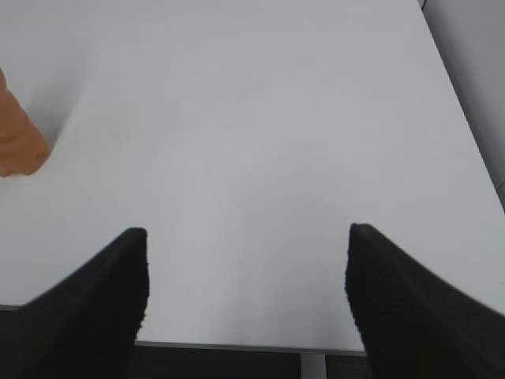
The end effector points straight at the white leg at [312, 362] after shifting 5.5 cm to the right and 21.2 cm down.
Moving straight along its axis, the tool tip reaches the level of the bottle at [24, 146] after 28.5 cm.
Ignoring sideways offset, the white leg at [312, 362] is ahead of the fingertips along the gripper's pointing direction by 13.7 cm.
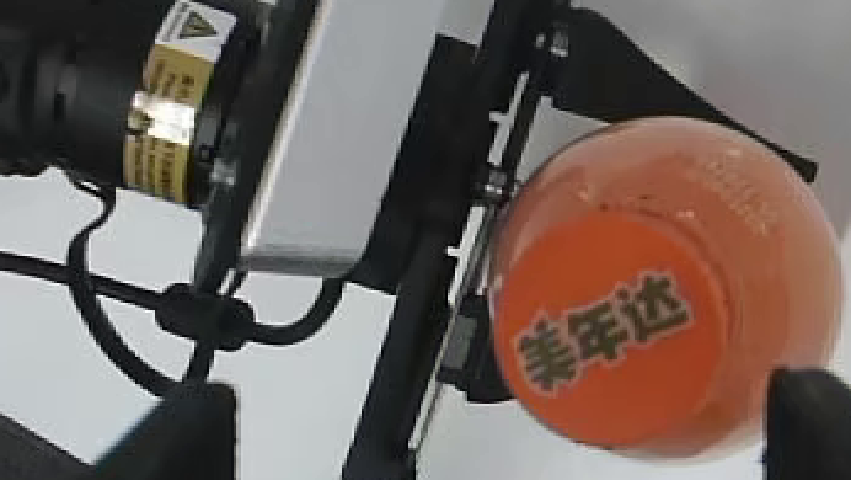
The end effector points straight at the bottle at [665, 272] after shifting 2.1 cm to the right and 0.5 cm up.
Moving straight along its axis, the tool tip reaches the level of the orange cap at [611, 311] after 3.3 cm.
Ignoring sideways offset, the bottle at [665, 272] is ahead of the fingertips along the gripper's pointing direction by 3.4 cm.
